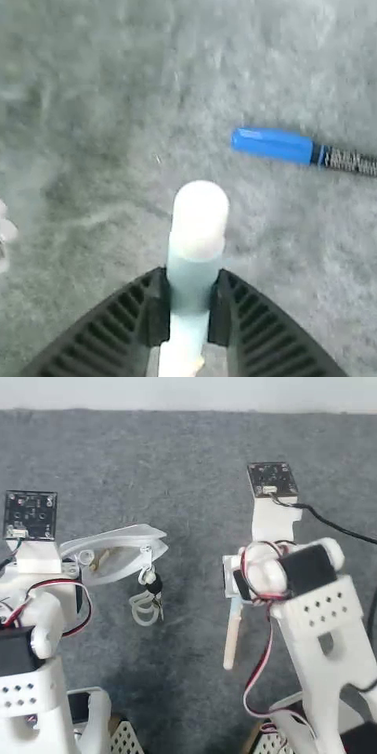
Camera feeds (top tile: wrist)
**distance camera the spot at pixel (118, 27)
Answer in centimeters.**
25.9 cm

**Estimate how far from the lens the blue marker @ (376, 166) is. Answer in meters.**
0.237 m

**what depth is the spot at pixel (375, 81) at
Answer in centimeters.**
23.6 cm

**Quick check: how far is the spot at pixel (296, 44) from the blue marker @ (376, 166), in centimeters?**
7.2 cm

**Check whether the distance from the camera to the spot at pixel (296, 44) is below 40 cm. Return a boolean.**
True

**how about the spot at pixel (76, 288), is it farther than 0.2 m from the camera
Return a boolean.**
True

